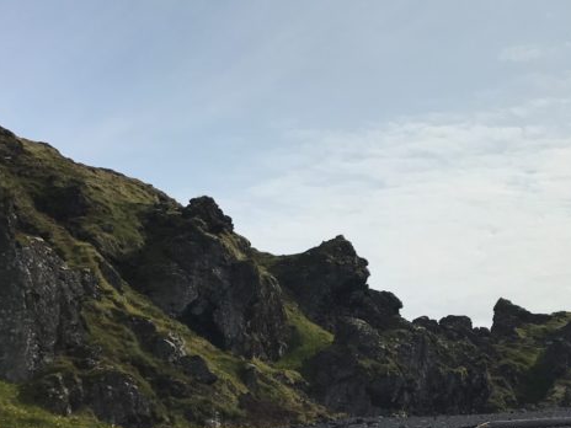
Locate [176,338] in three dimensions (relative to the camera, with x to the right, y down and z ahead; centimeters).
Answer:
(-1067, 1253, 7626)

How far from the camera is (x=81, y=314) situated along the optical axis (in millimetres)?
71745

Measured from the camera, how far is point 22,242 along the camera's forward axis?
6315cm

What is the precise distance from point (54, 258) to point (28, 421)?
914 inches

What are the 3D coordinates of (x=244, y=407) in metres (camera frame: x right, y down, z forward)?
(-3.95, 18.82, 72.97)

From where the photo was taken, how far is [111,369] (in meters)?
59.4

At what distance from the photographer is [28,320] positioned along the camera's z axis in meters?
58.8

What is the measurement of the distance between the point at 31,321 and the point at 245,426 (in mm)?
19699

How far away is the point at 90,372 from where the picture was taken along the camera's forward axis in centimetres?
5832

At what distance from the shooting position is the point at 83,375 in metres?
57.8

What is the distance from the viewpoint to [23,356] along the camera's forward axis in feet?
184

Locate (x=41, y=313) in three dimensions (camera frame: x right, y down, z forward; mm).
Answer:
(-18725, 7859, 60905)

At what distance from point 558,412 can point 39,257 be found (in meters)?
42.6

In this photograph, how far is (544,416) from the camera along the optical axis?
42.4m

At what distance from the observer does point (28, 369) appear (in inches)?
2205
